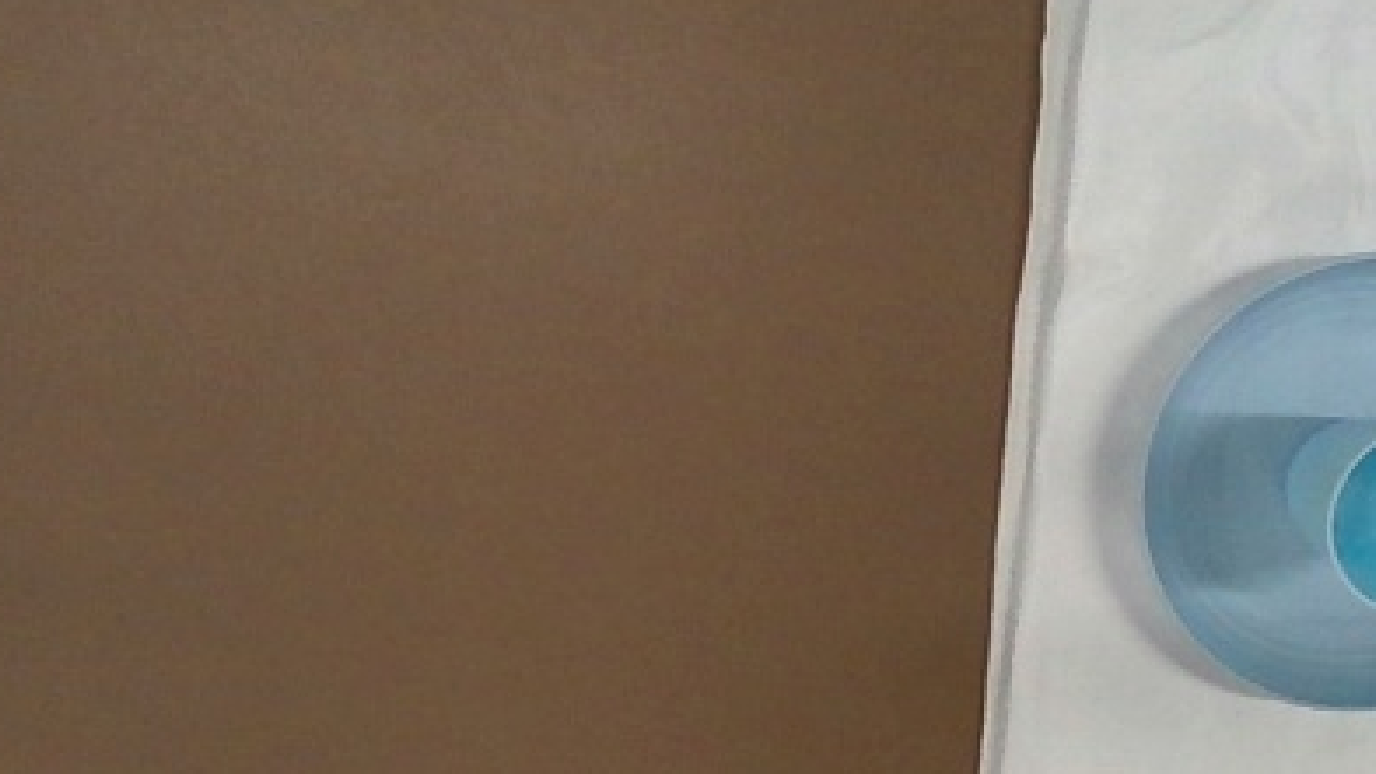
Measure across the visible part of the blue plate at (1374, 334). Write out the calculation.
Actual span ≈ 19.5 cm
Edge pixels: (1374, 257), (1374, 705)
Apparent span = 705 - 257 = 448 px
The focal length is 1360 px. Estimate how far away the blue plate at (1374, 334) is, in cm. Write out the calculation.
Depth = focal length · actual span / apparent span = 1360 · 19.5 / 448 = 59.2 cm
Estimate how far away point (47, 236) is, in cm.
58.3
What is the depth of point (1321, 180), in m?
0.568
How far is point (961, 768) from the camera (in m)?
0.625
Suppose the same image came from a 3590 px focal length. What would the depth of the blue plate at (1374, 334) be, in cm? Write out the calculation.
Depth = focal length · actual span / apparent span = 3590 · 19.5 / 448 = 156.3 cm
